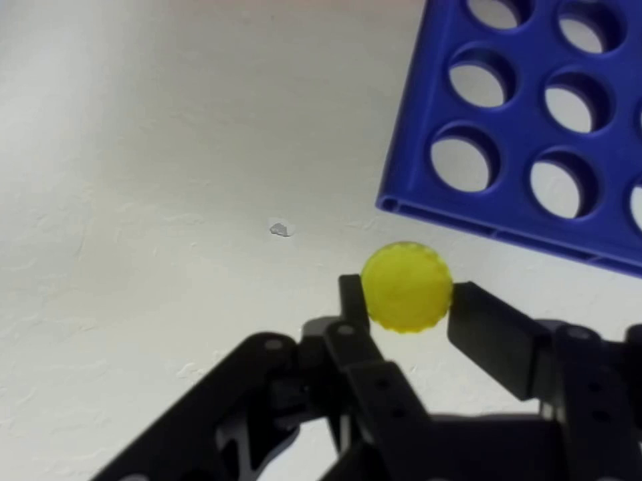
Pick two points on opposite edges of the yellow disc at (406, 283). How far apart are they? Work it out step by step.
Physical size ≈ 2.9 cm
Endpoints: (398, 243), (417, 330)
Size in the image = √((417 − 398)² + (330 − 243)²) = 89 px
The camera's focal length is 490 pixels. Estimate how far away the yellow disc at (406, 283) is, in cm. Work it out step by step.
Distance from the camera = focal length × physical size ÷ size in the image = 490 × 2.9 ÷ 89 = 16.0 cm
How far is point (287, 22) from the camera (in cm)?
38.1
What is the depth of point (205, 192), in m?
0.347
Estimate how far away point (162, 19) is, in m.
0.371
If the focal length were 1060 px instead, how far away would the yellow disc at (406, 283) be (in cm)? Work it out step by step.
Distance from the camera = focal length × physical size ÷ size in the image = 1060 × 2.9 ÷ 89 = 34.5 cm
